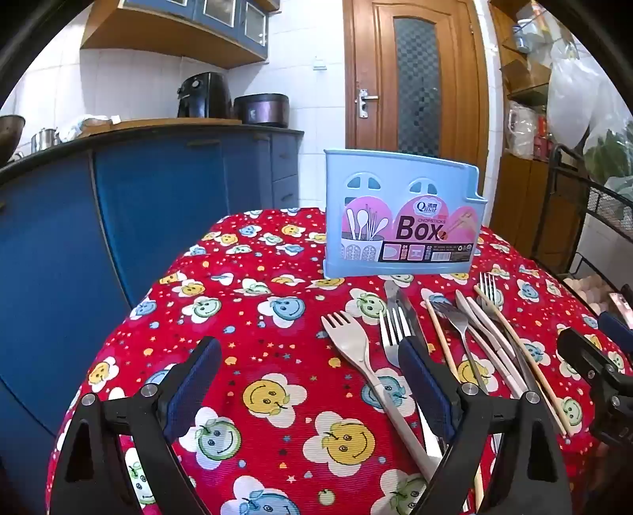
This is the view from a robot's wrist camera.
[request] I'd like to know the distance between pixel (241, 464) and the red cloth at (257, 317).
[reply] About 0.119 metres.
[request] I'd like to know the distance between the beige fork at (352, 349) and the light blue utensil box at (400, 216).
[reply] About 0.137 metres.
[request] I'd like to know the distance between pixel (485, 168) and pixel (213, 99).
[reply] About 1.485 metres.
[request] I'd like to know the distance between pixel (473, 96) and pixel (376, 431).
[reply] About 1.628 metres.
[request] I'd like to know the distance between pixel (457, 199) and pixel (445, 201).
[reply] About 0.015 metres.
